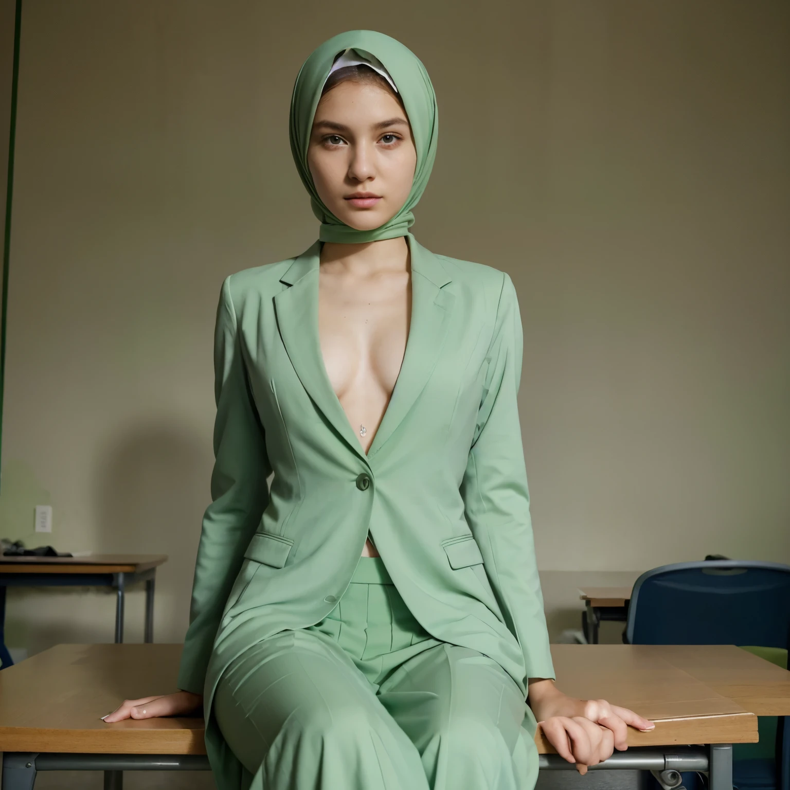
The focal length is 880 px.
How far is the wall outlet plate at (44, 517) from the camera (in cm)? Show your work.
Endpoints: (43, 505), (43, 532)
Actual span ≈ 14.1 cm
Span in the image = 532 - 505 = 27 px
Depth = focal length × actual span / span in the image = 880 × 14.1 / 27 = 459.6 cm
